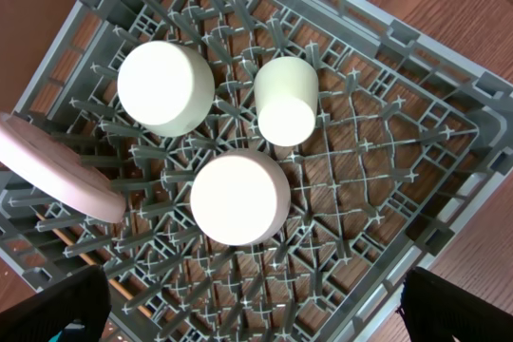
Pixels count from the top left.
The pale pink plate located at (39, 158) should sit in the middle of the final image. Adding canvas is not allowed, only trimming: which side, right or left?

right

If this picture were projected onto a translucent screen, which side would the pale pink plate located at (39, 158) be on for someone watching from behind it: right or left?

right

